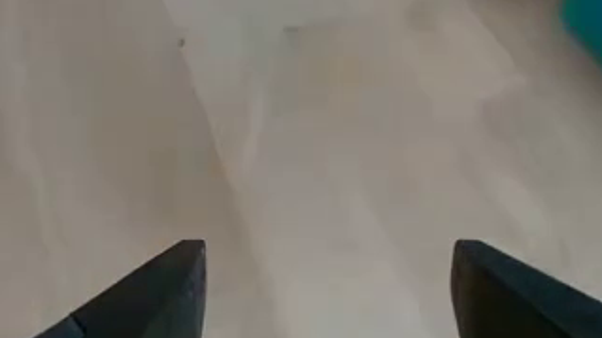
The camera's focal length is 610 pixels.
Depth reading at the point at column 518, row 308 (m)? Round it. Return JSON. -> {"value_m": 0.08}
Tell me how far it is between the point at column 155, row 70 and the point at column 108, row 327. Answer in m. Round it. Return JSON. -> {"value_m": 0.20}
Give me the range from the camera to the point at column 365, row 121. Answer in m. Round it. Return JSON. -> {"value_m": 0.25}
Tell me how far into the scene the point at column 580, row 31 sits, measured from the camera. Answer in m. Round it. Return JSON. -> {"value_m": 0.29}
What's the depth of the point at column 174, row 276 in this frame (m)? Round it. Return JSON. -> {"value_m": 0.09}
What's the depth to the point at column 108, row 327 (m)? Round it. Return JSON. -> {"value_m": 0.07}
